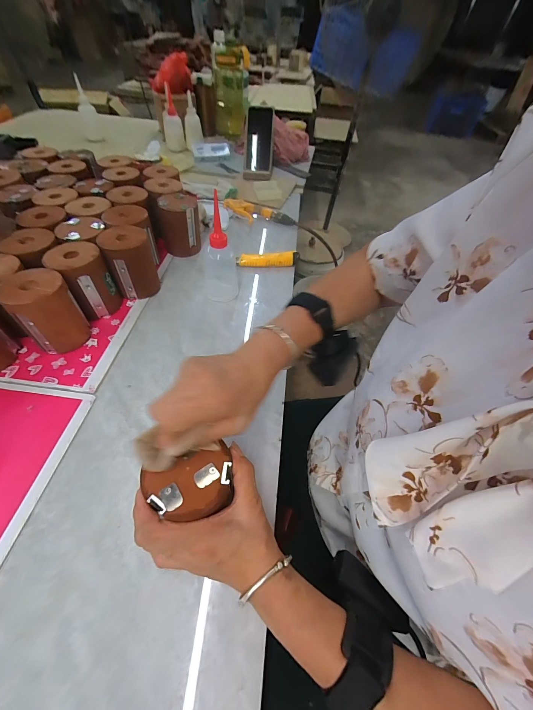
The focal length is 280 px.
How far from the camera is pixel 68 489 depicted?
12.07 inches

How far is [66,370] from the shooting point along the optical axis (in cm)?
40.5

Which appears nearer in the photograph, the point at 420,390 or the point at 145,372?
the point at 420,390

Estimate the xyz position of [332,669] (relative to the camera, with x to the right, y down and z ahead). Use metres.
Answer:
(0.047, 0.224, 0.192)

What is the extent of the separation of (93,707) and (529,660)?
1.012 feet

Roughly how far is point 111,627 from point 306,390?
40.6 cm

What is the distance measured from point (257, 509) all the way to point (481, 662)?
0.521 feet

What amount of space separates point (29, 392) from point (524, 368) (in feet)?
1.739

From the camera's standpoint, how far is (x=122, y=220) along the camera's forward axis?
0.488 meters

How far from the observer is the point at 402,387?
0.690 feet

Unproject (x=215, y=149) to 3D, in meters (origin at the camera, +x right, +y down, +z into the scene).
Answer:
(-0.181, -0.720, 0.985)

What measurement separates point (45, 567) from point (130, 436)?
5.62 inches

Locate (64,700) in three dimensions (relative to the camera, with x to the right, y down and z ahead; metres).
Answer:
(-0.164, 0.280, 0.211)

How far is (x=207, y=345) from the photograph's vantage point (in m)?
0.460

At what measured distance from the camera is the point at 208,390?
21.5cm

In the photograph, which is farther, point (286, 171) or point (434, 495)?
point (286, 171)

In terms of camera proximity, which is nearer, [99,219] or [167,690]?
[167,690]

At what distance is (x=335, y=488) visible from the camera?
336 millimetres

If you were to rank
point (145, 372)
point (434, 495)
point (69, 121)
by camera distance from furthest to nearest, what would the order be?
point (69, 121), point (145, 372), point (434, 495)

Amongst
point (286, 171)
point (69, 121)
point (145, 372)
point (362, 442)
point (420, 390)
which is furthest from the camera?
point (69, 121)

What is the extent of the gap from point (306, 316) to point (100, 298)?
36.5cm

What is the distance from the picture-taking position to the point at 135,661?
0.748 ft

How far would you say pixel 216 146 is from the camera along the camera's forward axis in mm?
983
